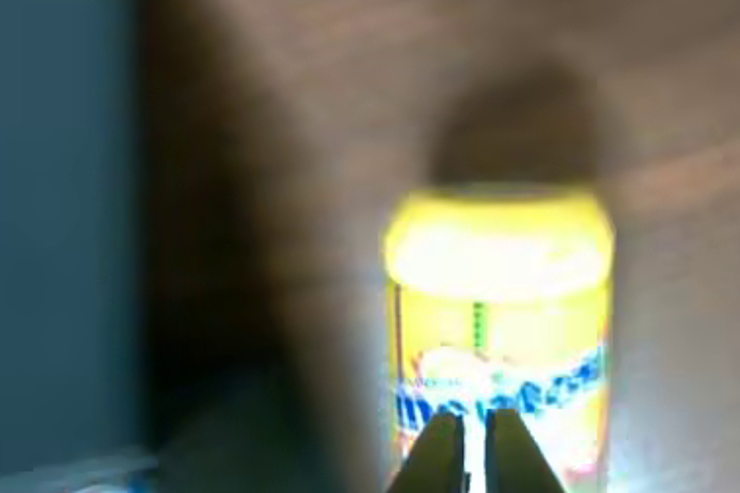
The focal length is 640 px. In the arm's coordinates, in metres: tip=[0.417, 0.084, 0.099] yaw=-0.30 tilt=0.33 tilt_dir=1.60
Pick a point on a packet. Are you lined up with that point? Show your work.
Packet: pixel (498, 300)
Spot straight below the gripper: (492, 347)
Error right in the picture ≈ 0.001 m
Error up in the picture ≈ 0.011 m
Picture right, in the arm's axes = (cos(yaw), sin(yaw)) = (cos(-0.30), sin(-0.30)) = (0.955, -0.296)
Picture up, in the arm's axes = (-sin(yaw), cos(yaw)) = (0.296, 0.955)
Move = error right × picture right + error up × picture up = 0.001 × (0.955, -0.296) + 0.011 × (0.296, 0.955) = (0.004, 0.010) m
Goal = tip + move = (0.417, 0.084) + (0.004, 0.010) = (0.421, 0.094) m
Length of the move = √(0.004² + 0.010²) = 0.011 m
Lined up (within 0.02 m)? 0.011 < 0.02, so yes
